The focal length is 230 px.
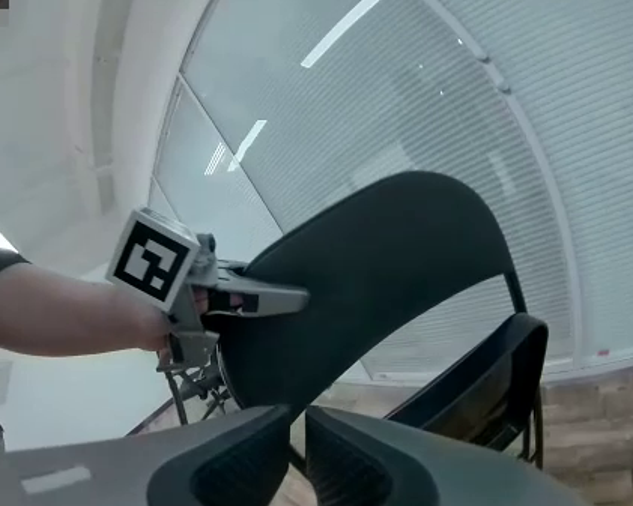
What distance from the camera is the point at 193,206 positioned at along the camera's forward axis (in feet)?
6.033

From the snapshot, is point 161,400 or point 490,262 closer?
point 490,262

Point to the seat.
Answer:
(489,382)

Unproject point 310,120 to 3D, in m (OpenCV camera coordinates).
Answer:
(-0.023, -0.606, 1.000)

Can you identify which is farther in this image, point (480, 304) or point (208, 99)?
point (208, 99)

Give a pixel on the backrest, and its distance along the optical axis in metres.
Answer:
(397, 262), 0.268 metres

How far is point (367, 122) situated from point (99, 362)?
4.402 meters

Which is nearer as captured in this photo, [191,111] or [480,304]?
[480,304]

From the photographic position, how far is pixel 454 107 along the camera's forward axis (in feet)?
2.212

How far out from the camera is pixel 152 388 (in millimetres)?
2845

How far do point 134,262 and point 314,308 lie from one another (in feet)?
0.604

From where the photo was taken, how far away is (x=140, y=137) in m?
1.824

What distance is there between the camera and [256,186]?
1.339m

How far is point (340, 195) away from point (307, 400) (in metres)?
0.941

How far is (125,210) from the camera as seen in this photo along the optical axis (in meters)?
2.879

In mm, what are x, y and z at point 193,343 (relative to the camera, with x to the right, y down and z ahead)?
(-128, 90, 203)

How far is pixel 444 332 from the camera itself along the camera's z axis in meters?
0.941

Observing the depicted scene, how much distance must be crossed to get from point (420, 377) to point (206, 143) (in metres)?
1.988

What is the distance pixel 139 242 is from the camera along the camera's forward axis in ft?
0.515
